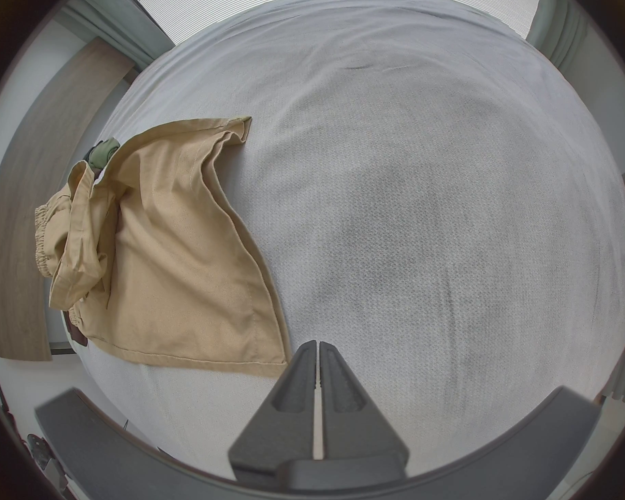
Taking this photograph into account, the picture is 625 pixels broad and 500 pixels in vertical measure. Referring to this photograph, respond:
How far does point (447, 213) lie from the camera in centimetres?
9.1

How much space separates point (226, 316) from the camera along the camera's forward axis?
0.110 m

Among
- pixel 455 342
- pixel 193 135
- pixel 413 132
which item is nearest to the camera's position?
pixel 455 342

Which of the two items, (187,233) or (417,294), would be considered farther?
(187,233)

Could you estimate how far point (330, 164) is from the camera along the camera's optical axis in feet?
0.370

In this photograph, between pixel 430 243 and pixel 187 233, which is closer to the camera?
pixel 430 243

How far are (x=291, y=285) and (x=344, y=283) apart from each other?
0.105 feet

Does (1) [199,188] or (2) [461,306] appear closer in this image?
(2) [461,306]

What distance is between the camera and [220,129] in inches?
5.47

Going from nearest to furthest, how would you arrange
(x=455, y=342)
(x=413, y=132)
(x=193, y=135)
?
(x=455, y=342) → (x=413, y=132) → (x=193, y=135)

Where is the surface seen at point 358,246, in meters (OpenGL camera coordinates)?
(0.026, 0.002, -0.101)

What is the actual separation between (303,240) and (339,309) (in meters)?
0.047

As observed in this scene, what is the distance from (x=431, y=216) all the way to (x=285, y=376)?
0.373ft

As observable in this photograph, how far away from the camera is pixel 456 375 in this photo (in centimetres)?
7.3

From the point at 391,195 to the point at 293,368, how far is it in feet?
0.350

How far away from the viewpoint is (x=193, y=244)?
0.120m

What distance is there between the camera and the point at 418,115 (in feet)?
0.340

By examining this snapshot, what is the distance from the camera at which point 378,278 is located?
9.6cm

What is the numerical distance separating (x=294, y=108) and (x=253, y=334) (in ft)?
0.591

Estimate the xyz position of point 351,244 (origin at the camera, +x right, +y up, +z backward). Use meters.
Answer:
(0.023, 0.003, -0.102)

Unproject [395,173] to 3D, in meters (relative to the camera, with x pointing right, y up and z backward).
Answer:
(0.053, 0.049, -0.102)

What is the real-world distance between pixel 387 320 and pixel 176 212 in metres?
0.170

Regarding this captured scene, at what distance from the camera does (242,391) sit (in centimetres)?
9.9
